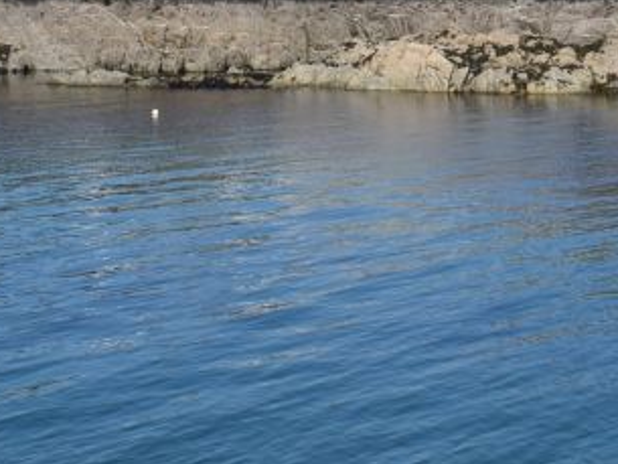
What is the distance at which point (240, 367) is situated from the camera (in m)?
29.5

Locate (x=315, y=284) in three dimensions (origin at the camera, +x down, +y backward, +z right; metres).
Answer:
(0.94, -35.77, 0.14)

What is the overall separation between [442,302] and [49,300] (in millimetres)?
6880

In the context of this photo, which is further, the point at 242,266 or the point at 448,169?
the point at 448,169

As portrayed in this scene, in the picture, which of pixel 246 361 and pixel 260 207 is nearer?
pixel 246 361

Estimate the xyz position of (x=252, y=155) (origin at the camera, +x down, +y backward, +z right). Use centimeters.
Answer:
(-217, -5612, -154)

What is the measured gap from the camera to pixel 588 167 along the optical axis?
51.5 metres

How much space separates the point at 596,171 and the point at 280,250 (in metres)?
13.5

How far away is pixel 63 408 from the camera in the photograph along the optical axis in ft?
90.2

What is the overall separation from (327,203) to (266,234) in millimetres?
4194

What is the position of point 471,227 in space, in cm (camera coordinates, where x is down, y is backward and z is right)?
(-8, -4181, 344)

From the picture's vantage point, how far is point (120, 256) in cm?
3974

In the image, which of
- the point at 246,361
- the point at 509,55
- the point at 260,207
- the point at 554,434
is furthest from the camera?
the point at 509,55

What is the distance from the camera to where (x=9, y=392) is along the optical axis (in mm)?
28567

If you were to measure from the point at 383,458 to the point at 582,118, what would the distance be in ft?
136

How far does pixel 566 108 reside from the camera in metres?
68.4

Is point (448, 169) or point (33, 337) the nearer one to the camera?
point (33, 337)

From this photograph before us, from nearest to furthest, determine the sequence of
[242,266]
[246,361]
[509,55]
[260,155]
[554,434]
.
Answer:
[554,434] → [246,361] → [242,266] → [260,155] → [509,55]

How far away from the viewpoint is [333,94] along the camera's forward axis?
249ft

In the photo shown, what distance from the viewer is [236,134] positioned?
203 feet

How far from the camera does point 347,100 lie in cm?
7339

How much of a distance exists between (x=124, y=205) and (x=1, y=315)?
42.2 ft

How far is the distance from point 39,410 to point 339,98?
47.6 meters
